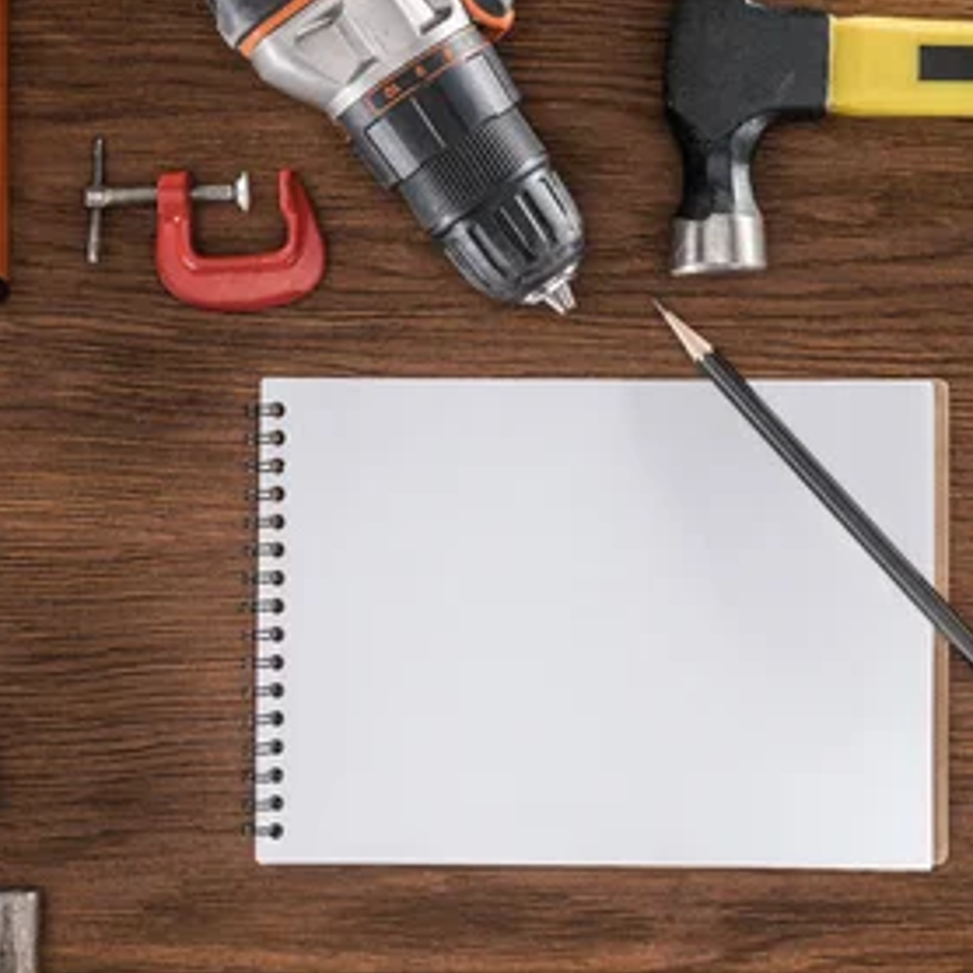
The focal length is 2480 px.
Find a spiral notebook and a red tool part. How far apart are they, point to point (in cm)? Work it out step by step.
Spiral notebook: at (589, 631), depth ≈ 76.8 cm
Red tool part: at (236, 271), depth ≈ 76.1 cm
Difference across the image ≈ 15.5 cm
Depth difference = 76.8 - 76.1 = 0.7 cm
Distance = √(difference across the image² + depth difference²) = √(15.5² + 0.7²) = 15.5 cm
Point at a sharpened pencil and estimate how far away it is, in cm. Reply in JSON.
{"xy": [862, 526], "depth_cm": 75.5}
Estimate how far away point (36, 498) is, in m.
0.769
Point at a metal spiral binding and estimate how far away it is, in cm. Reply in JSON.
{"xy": [267, 628], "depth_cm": 76.7}
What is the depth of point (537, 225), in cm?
72.8
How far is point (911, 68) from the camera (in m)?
0.744
